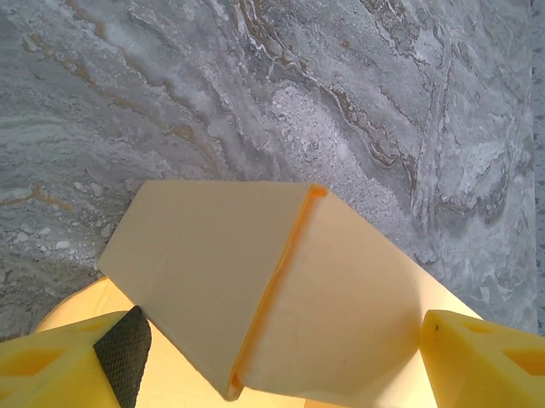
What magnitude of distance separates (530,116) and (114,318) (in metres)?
0.642

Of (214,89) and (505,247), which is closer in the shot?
(214,89)

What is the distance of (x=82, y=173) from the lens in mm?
128

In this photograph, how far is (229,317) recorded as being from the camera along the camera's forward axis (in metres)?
0.072

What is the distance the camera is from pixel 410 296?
93mm

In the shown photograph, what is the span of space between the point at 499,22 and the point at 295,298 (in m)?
0.524

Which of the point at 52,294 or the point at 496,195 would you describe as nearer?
the point at 52,294

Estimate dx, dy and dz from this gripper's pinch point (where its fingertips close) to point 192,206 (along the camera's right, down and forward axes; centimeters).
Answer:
(-2.7, -3.4, 1.2)

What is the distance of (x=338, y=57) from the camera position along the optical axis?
0.738 feet

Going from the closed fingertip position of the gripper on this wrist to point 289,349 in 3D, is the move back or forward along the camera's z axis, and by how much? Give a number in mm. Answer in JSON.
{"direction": "back", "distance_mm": 21}

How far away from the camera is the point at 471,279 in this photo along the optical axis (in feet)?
1.221

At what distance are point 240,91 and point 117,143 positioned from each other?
69 millimetres

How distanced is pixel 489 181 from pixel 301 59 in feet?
1.063

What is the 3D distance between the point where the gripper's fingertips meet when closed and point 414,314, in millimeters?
38

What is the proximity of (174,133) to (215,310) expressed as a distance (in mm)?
101

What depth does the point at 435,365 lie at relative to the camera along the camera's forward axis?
85 mm

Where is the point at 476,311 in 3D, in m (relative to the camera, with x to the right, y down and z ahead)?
(0.232, 0.124, 0.384)

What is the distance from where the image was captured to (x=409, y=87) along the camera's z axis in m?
0.284

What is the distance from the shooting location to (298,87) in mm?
201

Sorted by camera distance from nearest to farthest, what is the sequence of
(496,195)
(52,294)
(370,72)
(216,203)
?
(216,203)
(52,294)
(370,72)
(496,195)

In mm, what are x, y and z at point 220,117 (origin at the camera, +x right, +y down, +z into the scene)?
(-28, -43, 167)

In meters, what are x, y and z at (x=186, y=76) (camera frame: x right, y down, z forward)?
(-0.042, -0.060, 0.155)

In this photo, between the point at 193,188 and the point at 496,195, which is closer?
the point at 193,188

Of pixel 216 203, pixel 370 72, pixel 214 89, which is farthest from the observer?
pixel 370 72

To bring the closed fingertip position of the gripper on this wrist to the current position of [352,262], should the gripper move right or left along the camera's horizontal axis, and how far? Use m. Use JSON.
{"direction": "right", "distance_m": 0.017}

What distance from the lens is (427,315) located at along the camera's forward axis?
8.9 cm

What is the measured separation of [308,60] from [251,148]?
7.3 cm
